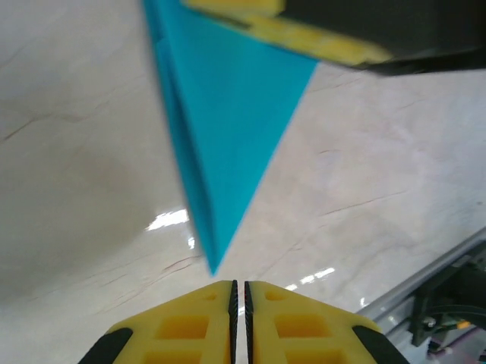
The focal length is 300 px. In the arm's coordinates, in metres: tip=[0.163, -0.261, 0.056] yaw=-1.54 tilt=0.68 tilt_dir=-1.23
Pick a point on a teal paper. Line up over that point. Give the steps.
Teal paper: pixel (233, 87)
Going straight down, the gripper lands at: (181, 248)
Offset right in the image ≈ 0.025 m
Offset up in the image ≈ 0.063 m
Image right, in the arm's axes = (cos(yaw), sin(yaw)) = (cos(-1.54), sin(-1.54)) = (0.031, -1.000)
Image up, in the arm's axes = (-sin(yaw), cos(yaw)) = (1.000, 0.031)
Move = offset right × image right + offset up × image up = 0.025 × (0.031, -1.000) + 0.063 × (1.000, 0.031) = (0.064, -0.023) m
New position = tip + move = (0.163, -0.261) + (0.064, -0.023) = (0.227, -0.284) m
Length of the move = √(0.064² + (-0.023)²) = 0.068 m
Already lined up (within 0.02 m)? 0.068 ≥ 0.02, so no
